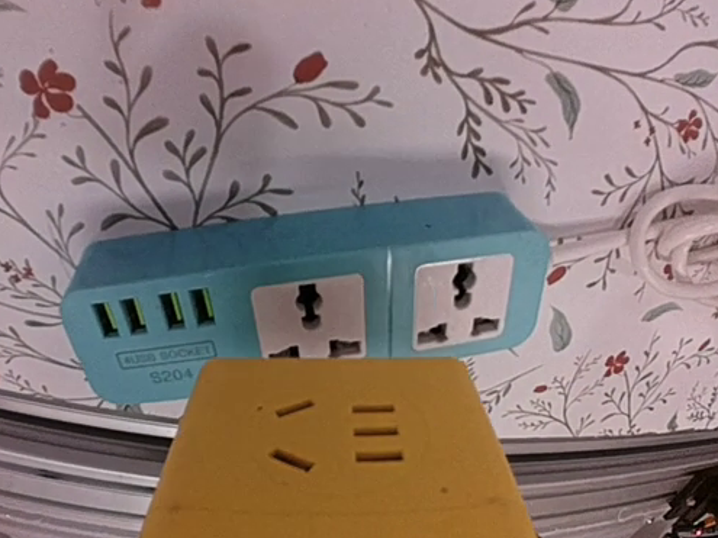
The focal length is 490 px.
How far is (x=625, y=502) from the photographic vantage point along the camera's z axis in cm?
35.1

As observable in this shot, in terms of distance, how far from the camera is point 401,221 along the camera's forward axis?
0.517 ft

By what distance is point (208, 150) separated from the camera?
147 mm

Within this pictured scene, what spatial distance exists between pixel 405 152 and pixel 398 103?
0.056 ft

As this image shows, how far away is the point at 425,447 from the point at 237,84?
0.115 meters

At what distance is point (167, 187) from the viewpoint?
0.494 feet

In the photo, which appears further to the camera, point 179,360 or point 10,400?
point 10,400

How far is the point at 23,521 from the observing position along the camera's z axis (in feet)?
0.723

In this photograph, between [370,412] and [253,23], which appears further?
[253,23]

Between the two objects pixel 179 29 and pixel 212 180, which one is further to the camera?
pixel 212 180

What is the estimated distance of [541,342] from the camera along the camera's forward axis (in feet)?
0.727

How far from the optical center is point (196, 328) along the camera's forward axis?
0.143 meters

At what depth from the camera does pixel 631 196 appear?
0.190m

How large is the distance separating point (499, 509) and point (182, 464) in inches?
1.91

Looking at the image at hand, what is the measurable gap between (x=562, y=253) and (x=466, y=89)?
8.4cm

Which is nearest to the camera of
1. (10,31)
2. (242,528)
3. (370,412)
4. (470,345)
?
(242,528)

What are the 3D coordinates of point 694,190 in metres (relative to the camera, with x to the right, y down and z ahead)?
(0.154, -0.036, 0.191)

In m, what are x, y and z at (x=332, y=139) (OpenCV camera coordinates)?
(-0.008, -0.041, 0.154)

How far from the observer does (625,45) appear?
0.155 meters

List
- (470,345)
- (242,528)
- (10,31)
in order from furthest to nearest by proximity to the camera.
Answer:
(470,345) → (10,31) → (242,528)

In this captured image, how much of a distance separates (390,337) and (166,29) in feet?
0.390

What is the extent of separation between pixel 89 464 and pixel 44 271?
0.112 meters

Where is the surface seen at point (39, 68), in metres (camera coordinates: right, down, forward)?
(-0.097, -0.062, 0.121)
